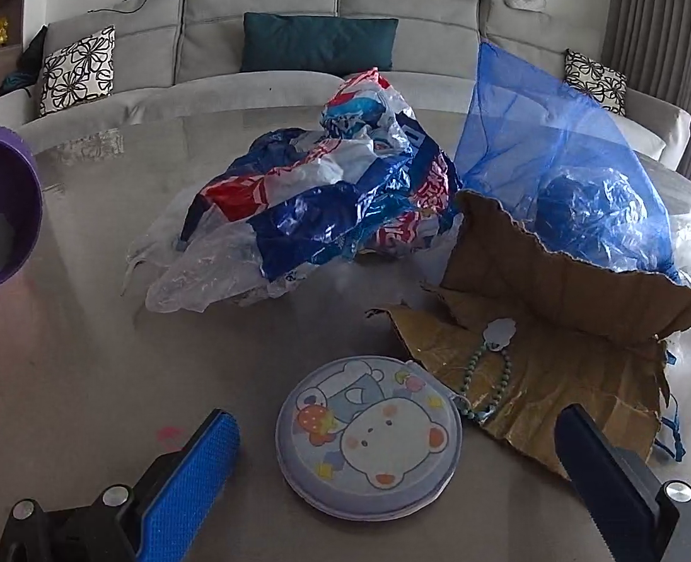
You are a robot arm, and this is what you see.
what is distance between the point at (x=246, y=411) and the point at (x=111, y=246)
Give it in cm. It comes to 16.7 centimeters.
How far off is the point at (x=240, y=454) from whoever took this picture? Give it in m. Roughly 0.112 meters.
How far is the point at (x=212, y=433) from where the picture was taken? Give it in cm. Looks like 9.5 centimeters.
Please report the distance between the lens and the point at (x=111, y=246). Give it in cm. 22.0 centimeters, roughly.
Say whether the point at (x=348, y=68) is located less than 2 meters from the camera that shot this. yes
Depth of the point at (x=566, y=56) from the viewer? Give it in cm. Around 158.4 centimeters.
